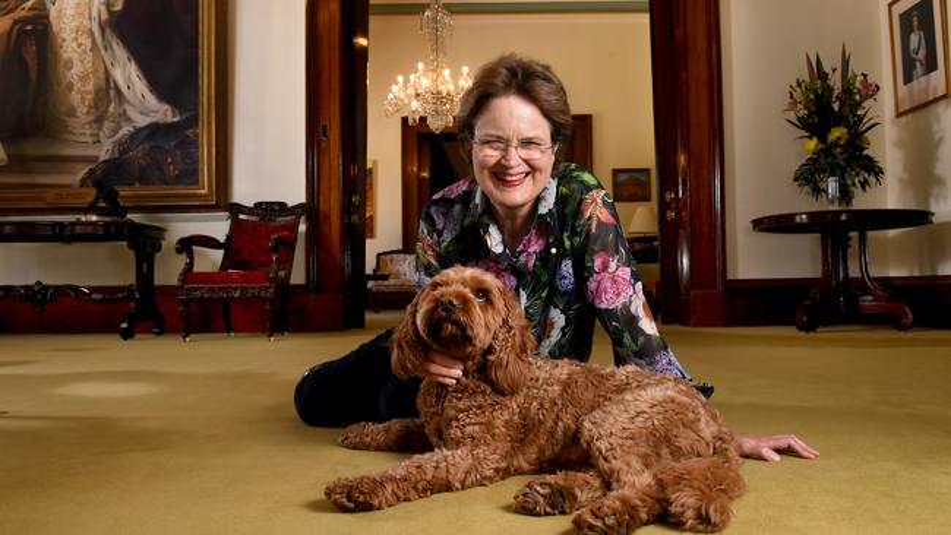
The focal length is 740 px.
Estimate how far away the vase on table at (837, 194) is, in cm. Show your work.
Opposite edges: (838, 176), (838, 208)
True size ≈ 24.3 cm
Apparent size = 208 - 176 = 32 px
Depth = focal length * true size / apparent size = 740 * 24.3 / 32 = 561.9 cm
